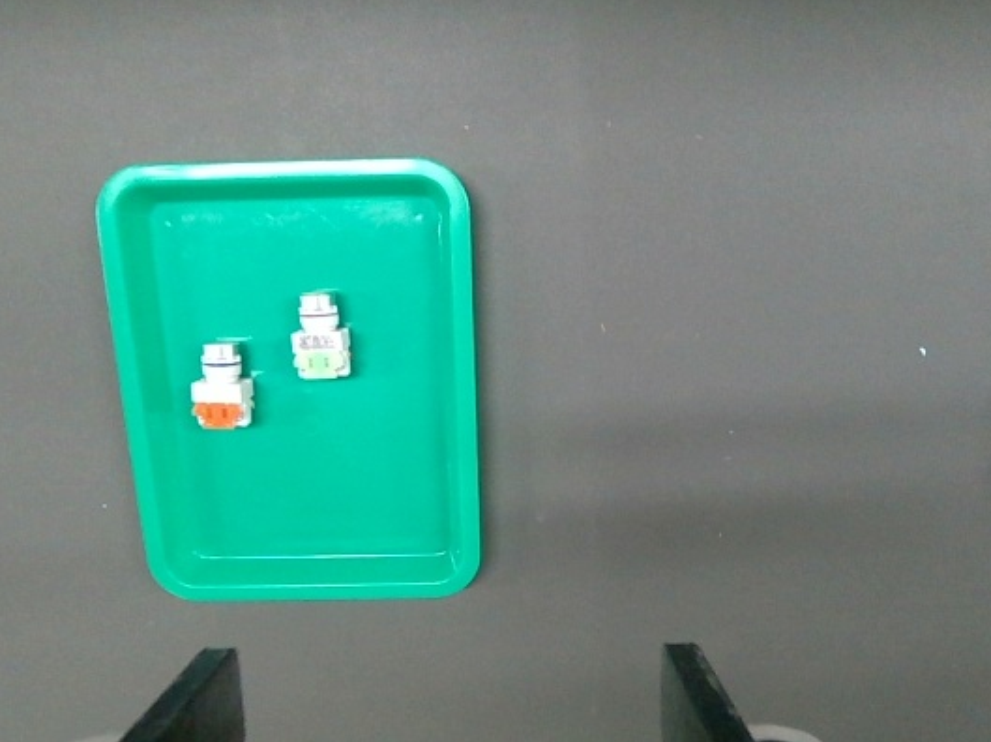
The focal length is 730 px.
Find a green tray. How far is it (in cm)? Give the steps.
Location: (341, 497)
Edges: (282, 163), (296, 597)
Size in pixels = sqrt((296 - 282)^2 + (597 - 163)^2) = 434 px
Real size ≈ 33.1 cm
Depth = focal length * real size / size in pixels = 730 * 33.1 / 434 = 55.7 cm
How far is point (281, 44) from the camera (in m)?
0.507
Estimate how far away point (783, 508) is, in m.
0.588
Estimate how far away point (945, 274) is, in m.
0.543
